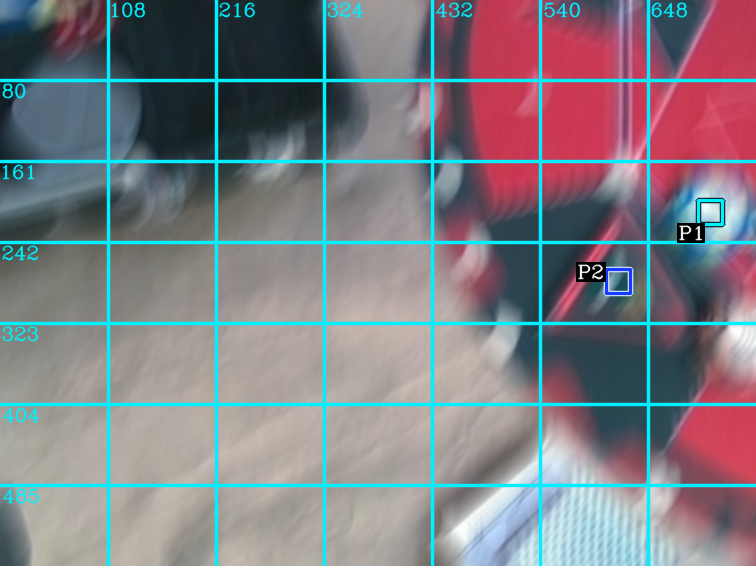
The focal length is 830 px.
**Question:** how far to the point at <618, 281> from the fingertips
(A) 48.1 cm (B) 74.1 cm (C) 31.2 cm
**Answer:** (C)

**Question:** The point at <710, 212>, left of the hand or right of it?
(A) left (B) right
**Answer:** (B)

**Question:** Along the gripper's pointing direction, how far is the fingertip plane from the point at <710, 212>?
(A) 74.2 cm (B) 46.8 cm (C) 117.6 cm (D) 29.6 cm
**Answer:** (D)

